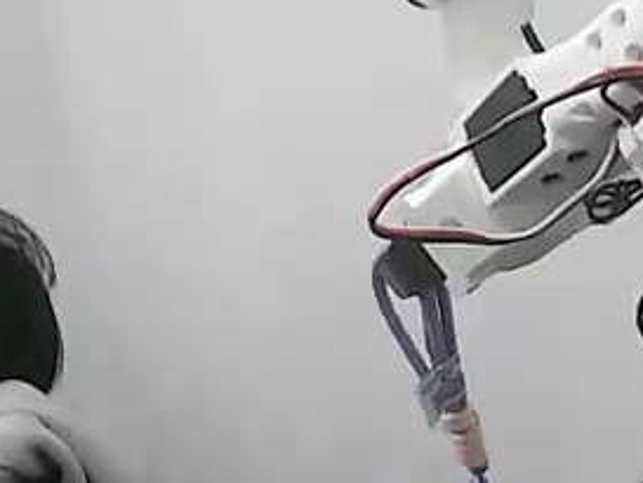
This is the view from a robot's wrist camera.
Q1. Depth check: which is nearer the camera, the surface at (326, 262) or the surface at (597, 382)?
A1. The surface at (597, 382).

Q2. the depth at the surface at (392, 472)? Round it.
A2. 122 centimetres.

Q3. If I'm looking through this camera, how far away is the surface at (615, 260)? Round it.
A3. 92 centimetres.

Q4. If I'm looking through this camera, how far away is the surface at (316, 345)? Round it.
A4. 128 centimetres.

Q5. Compute the depth of the surface at (415, 43) in camera coordinates. Round it.
A5. 104 centimetres.

Q6. How far off is the surface at (286, 81) from whoever took this picture? Round it.
A6. 121 centimetres.

